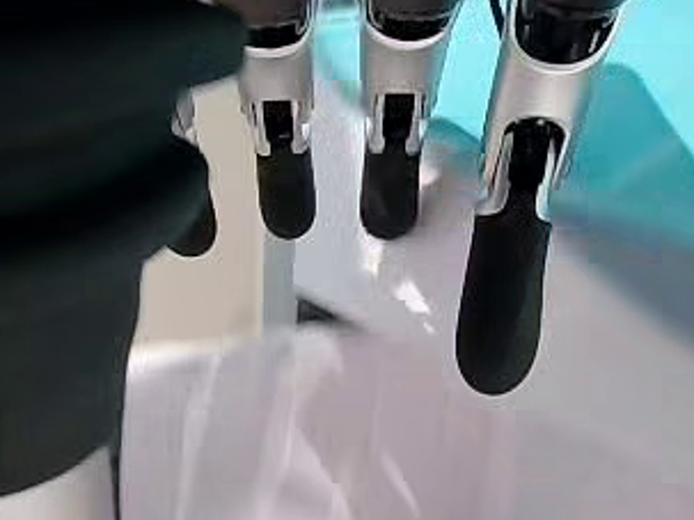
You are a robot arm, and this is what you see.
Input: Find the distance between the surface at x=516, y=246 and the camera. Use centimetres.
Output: 12.4
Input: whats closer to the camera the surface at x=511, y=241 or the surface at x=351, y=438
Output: surface at x=511, y=241
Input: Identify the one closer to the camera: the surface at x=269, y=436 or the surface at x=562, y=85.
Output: surface at x=562, y=85
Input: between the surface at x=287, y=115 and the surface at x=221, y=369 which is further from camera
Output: surface at x=221, y=369
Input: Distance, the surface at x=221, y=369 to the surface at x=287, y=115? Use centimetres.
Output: 6.6
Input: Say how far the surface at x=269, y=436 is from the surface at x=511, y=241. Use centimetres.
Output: 8.9
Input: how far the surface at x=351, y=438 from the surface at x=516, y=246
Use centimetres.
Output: 9.1
